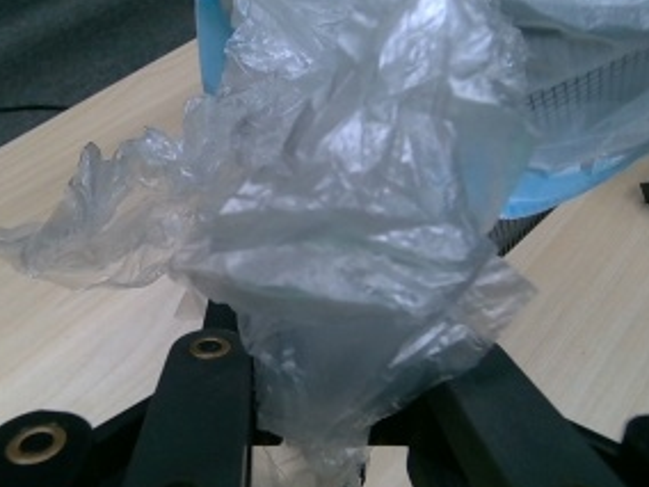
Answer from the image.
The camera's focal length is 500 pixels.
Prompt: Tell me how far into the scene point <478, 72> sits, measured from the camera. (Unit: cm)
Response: Approximately 8.1 cm.

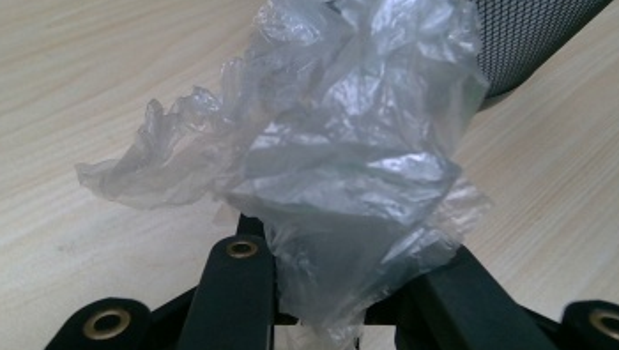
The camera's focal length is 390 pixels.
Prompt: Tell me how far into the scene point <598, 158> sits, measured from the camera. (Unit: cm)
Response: Approximately 26.0 cm.

